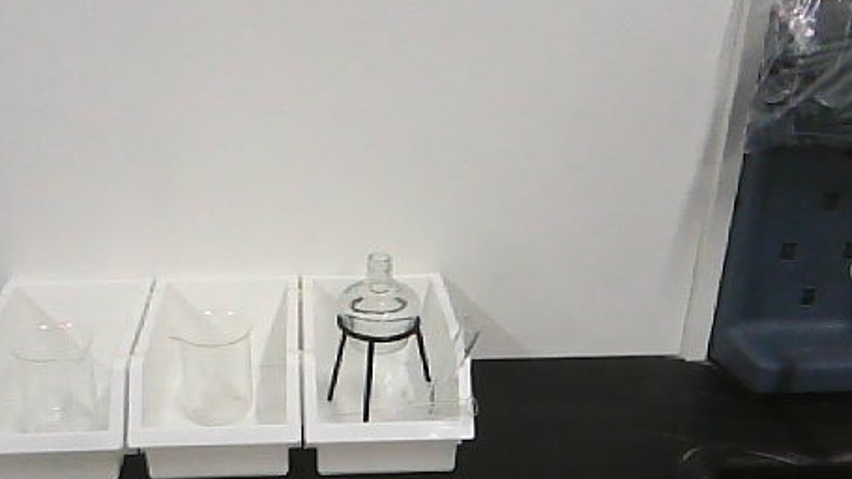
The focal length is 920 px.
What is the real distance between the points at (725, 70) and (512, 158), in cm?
23.4
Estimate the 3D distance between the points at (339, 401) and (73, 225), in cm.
33.7
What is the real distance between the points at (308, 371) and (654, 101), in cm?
46.4
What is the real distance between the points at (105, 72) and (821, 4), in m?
0.69
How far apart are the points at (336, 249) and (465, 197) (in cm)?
15.0
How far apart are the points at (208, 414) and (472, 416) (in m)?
0.28
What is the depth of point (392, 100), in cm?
94.1
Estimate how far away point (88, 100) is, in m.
0.93
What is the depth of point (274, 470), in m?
0.86
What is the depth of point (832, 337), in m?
1.02
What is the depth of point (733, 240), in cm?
100.5
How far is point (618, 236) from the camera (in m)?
1.01
